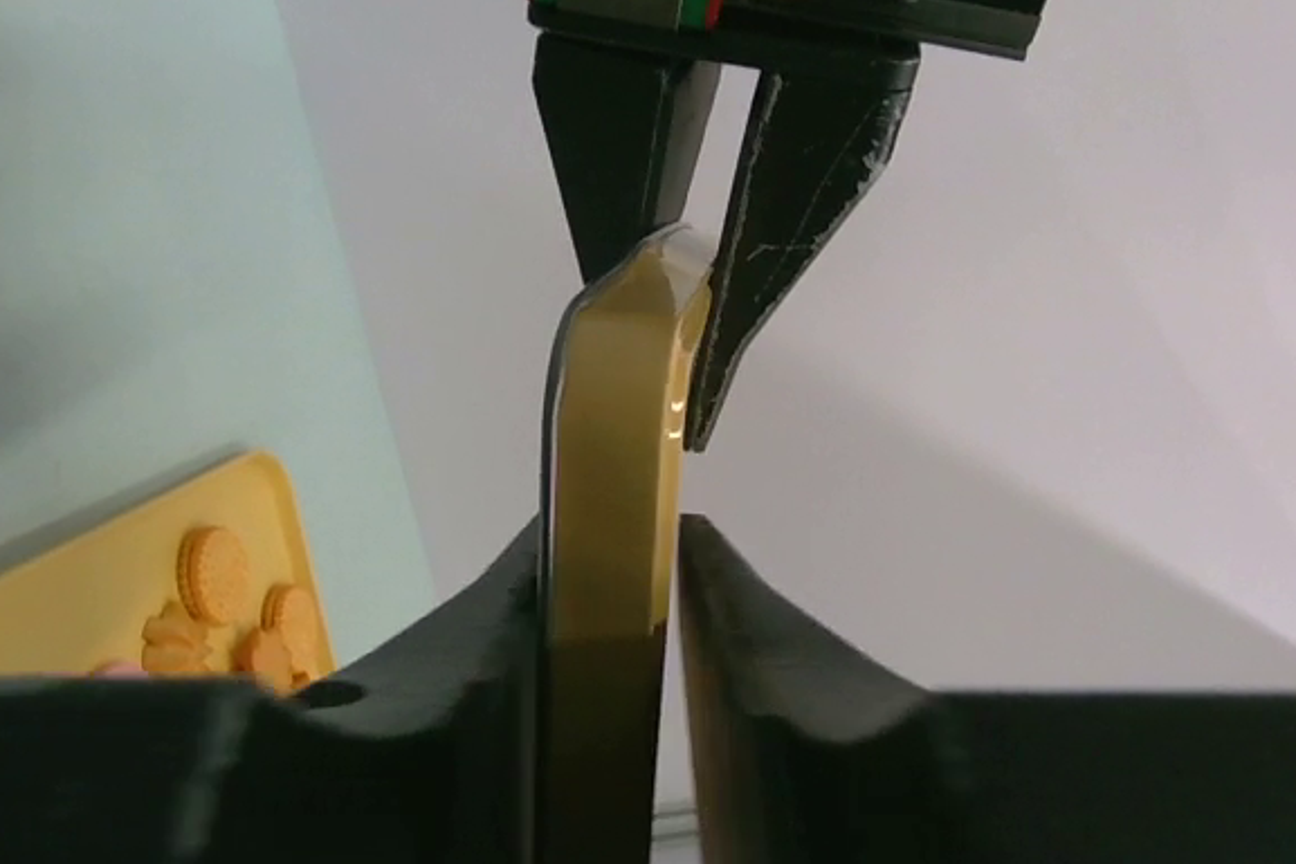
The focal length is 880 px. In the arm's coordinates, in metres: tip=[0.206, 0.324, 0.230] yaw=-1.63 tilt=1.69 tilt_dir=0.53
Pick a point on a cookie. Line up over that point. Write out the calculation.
Cookie: at (214, 571)
Where the gripper would land: left of the picture
Error right in the picture ≈ 0.075 m
Error up in the picture ≈ 0.229 m
Picture right, in the arm's axes = (cos(yaw), sin(yaw)) = (cos(-1.63), sin(-1.63)) = (-0.059, -0.998)
Picture up, in the arm's axes = (-sin(yaw), cos(yaw)) = (0.998, -0.059)
Move = error right × picture right + error up × picture up = 0.075 × (-0.059, -0.998) + 0.229 × (0.998, -0.059) = (0.224, -0.088) m
Goal = tip + move = (0.206, 0.324) + (0.224, -0.088) = (0.430, 0.236) m
Length of the move = √(0.224² + (-0.088)²) = 0.241 m
Lined up before the move (within 0.02 m)? 0.241 ≥ 0.02, so no
